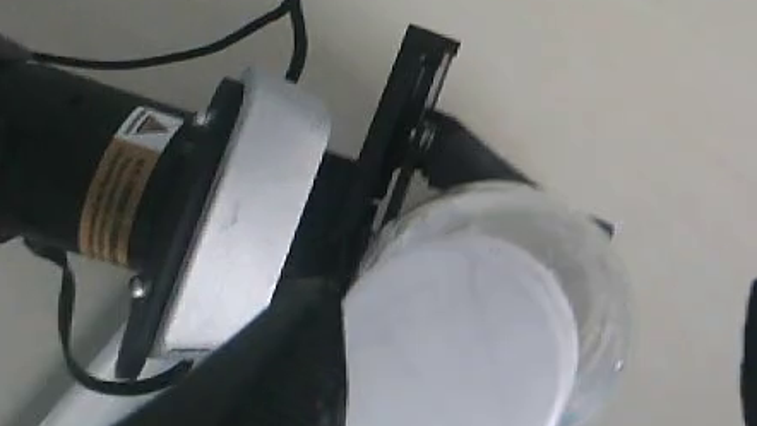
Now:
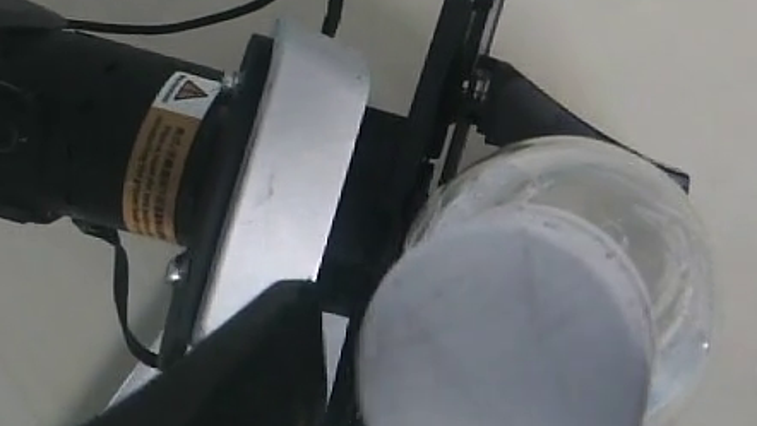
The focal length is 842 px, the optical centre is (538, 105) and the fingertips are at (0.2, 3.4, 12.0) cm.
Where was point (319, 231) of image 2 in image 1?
[276, 258]
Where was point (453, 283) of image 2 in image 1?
[413, 292]
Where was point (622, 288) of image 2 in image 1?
[555, 308]
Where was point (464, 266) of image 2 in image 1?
[424, 278]
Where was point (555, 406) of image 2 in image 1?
[494, 399]
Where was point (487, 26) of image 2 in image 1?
[434, 83]
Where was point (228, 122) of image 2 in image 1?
[194, 156]
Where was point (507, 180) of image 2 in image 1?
[453, 218]
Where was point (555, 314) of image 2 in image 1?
[499, 323]
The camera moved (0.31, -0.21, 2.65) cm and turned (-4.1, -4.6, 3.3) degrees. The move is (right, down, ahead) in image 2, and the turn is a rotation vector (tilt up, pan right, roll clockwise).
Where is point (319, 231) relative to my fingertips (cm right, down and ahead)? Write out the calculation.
Same point in image 1: (276, 258)
Lens distortion: small
With the camera's turn undone = (276, 258) rotated by (4.1, 4.6, -3.3) degrees = (358, 206)
Shift in x = 358 − 319 = 39 px
Pixels from centre = 358 − 538 = -180 px
Depth = (focal length × move right − pixels from centre × move ahead) / shift = (842 × 0.31 − (-180) × 2.65) / 39 = (261.02 − (-477)) / 39 = 738.02 / 39 = 18.9 cm
Right of the camera = (x − centre x) × depth / focal length = (319 − 538) × 18.9 / 842 = -4.9 cm
Down from the camera = (y − centre y) × depth / focal length = (231 − 105) × 18.9 / 842 = 2.8 cm
Offset = (right, down, depth) − fingertips = (-4.9, 2.8, 18.9) − (0.2, 3.4, 12.0) = (-5.1, -0.6, 6.9) cm
Would the fingertips close on that exact spot? no
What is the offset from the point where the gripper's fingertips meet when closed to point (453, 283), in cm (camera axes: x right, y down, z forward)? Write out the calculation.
Same point in image 1: (413, 292)
Lens distortion: small
With the camera's turn undone = (413, 292) rotated by (4.1, 4.6, -3.3) degrees = (492, 233)
Shift in y = 233 − 283 = -50 px
Pixels from centre = 233 − 105 = 128 px
Depth = (focal length × move down − pixels from centre × move ahead) / shift = (842 × (-0.21) − 128 × 2.65) / (-50) = (-176.82 − 339.2) / (-50) = -516.02 / (-50) = 10.3 cm
Right of the camera = (x − centre x) × depth / focal length = (453 − 538) × 10.3 / 842 = -1.0 cm
Down from the camera = (y − centre y) × depth / focal length = (283 − 105) × 10.3 / 842 = 2.2 cm
Offset = (right, down, depth) − fingertips = (-1.0, 2.2, 10.3) − (0.2, 3.4, 12.0) = (-1.2, -1.2, -1.7) cm
Would the fingertips close on that exact spot? maybe
